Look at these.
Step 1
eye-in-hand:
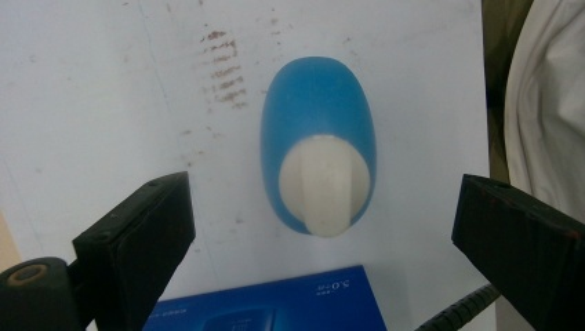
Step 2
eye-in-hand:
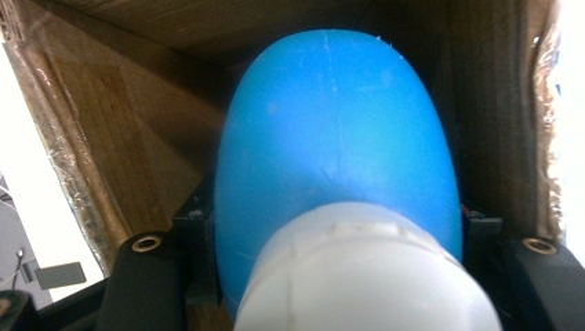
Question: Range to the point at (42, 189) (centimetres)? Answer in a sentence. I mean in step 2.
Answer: That's 26.6 cm.

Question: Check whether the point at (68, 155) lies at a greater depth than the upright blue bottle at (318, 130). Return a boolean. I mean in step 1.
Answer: true

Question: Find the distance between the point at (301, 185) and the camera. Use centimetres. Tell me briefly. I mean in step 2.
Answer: About 6.8 cm.

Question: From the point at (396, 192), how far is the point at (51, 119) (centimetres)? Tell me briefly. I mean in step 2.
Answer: About 7.8 cm, straight-line.

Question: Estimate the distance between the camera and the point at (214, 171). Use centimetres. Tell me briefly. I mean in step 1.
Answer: 29.4 cm, roughly.

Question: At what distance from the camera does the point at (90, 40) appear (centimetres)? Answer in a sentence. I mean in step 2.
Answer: That's 7.8 cm.

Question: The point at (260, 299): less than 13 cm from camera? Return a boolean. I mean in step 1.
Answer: false

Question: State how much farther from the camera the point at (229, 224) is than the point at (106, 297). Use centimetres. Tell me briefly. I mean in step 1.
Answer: Estimated 24.4 cm.

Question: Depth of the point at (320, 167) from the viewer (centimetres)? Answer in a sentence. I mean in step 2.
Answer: It's about 6.7 cm away.

